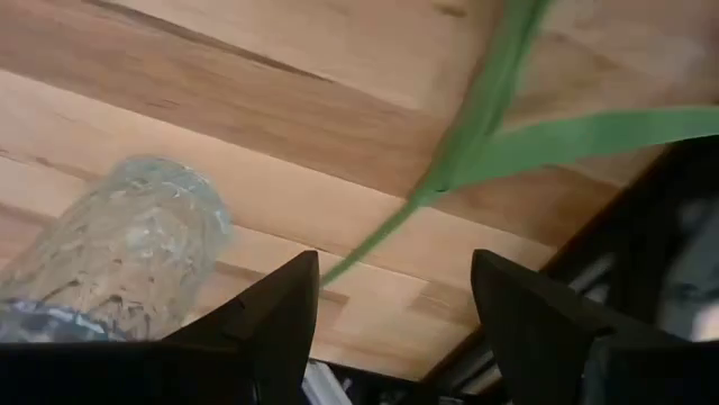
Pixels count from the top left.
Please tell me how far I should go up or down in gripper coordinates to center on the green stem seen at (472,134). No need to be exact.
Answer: up: 29 millimetres
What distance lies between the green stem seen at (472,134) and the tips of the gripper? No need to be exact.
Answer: 72 millimetres
